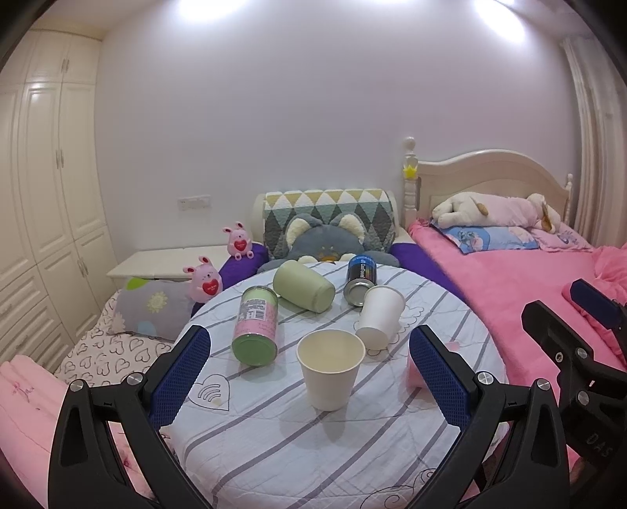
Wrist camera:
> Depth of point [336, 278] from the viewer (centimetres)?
about 53.3 cm
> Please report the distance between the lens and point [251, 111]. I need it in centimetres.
about 110.0 cm
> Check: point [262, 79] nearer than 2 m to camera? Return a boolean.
true
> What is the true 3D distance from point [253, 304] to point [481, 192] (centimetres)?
about 146.6 cm
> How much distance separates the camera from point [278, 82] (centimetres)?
about 102.3 cm
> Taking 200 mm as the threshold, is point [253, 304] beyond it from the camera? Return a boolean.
true
